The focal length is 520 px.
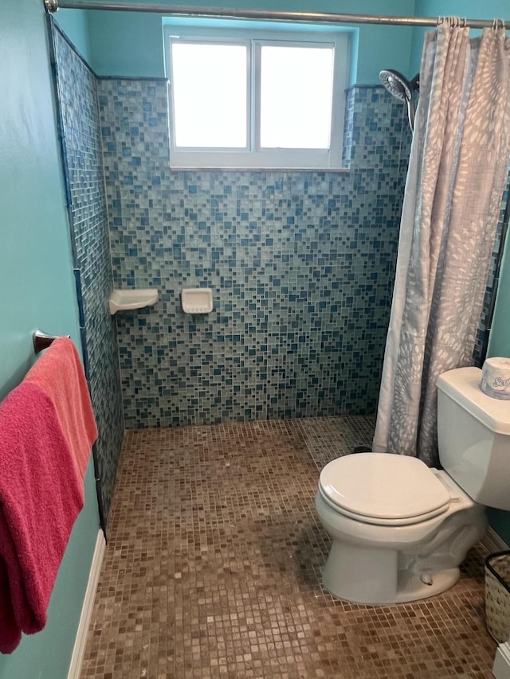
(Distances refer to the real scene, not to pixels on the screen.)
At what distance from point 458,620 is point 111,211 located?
2.26 meters

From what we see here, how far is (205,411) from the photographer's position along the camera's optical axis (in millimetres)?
2959

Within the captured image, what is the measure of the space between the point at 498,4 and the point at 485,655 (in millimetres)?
2256

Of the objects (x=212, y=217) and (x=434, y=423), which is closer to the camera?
(x=434, y=423)

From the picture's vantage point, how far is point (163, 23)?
247 cm

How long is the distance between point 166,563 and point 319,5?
2.56m

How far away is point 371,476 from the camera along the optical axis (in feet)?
5.85

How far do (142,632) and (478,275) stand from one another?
1737 millimetres

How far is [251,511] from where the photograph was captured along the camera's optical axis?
2.27 m

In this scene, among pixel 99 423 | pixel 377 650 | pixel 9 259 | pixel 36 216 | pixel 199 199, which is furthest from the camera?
pixel 199 199

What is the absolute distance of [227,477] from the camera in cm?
250

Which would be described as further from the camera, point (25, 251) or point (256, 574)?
point (256, 574)

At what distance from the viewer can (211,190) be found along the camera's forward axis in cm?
259

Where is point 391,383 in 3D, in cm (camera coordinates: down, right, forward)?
(18, 56, 213)

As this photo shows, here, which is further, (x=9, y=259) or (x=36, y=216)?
(x=36, y=216)

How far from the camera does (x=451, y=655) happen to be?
1.63m

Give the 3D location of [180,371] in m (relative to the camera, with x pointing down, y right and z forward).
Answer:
(0.18, -0.41, 2.86)

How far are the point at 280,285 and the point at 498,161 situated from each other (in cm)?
125

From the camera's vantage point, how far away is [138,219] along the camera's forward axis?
2582 millimetres

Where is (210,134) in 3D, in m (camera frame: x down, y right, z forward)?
(-1.07, -0.23, 2.70)

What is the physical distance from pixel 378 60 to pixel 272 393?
183 centimetres

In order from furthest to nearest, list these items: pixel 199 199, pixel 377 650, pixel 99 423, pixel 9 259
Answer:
pixel 199 199, pixel 99 423, pixel 377 650, pixel 9 259

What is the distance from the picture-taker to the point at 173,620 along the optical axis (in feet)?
5.69
